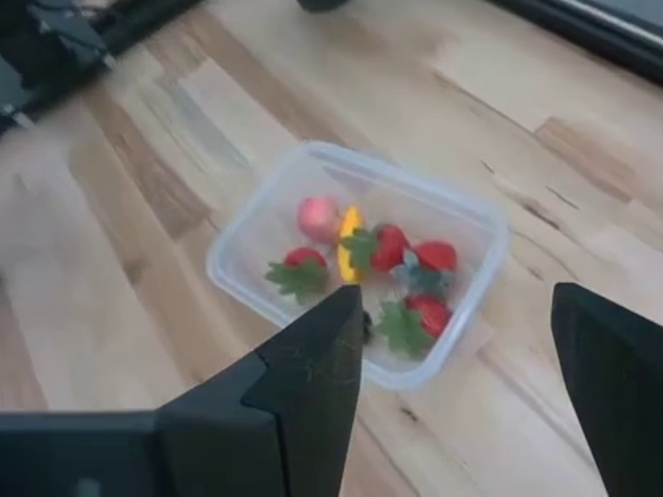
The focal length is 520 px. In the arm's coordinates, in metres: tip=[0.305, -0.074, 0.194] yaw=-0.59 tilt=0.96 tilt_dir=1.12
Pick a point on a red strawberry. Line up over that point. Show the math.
Red strawberry: pixel (427, 305)
Going straight down, the gripper lands at: (504, 456)
Error right in the image ≈ -0.037 m
Error up in the image ≈ 0.081 m
Image right, in the arm's axes = (cos(yaw), sin(yaw)) = (cos(-0.59), sin(-0.59)) = (0.831, -0.556)
Image up, in the arm's axes = (-sin(yaw), cos(yaw)) = (0.556, 0.831)
Move = error right × image right + error up × image up = -0.037 × (0.831, -0.556) + 0.081 × (0.556, 0.831) = (0.014, 0.088) m
Goal = tip + move = (0.305, -0.074) + (0.014, 0.088) = (0.319, 0.014) m
Length of the move = √(0.014² + 0.088²) = 0.089 m
Already lined up (within 0.02 m)? 0.089 ≥ 0.02, so no
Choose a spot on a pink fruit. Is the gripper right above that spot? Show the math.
Pink fruit: pixel (318, 208)
Going straight down, the gripper lands at: (504, 456)
Error right in the image ≈ -0.114 m
Error up in the image ≈ 0.160 m
Image right, in the arm's axes = (cos(yaw), sin(yaw)) = (cos(-0.59), sin(-0.59)) = (0.831, -0.556)
Image up, in the arm's axes = (-sin(yaw), cos(yaw)) = (0.556, 0.831)
Move = error right × image right + error up × image up = -0.114 × (0.831, -0.556) + 0.160 × (0.556, 0.831) = (-0.006, 0.196) m
Goal = tip + move = (0.305, -0.074) + (-0.006, 0.196) = (0.299, 0.122) m
Length of the move = √((-0.006)² + 0.196²) = 0.196 m
Lined up (within 0.02 m)? 0.196 ≥ 0.02, so no
